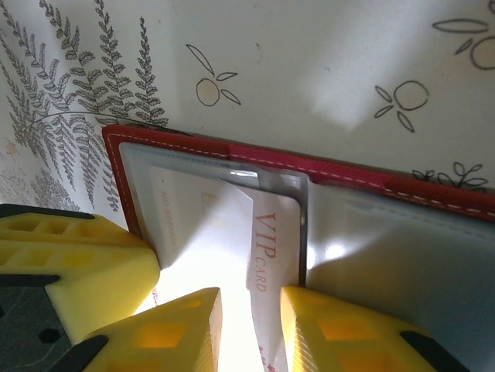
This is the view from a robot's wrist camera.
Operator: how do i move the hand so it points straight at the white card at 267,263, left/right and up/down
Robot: right by 0.4 cm / up by 1.2 cm
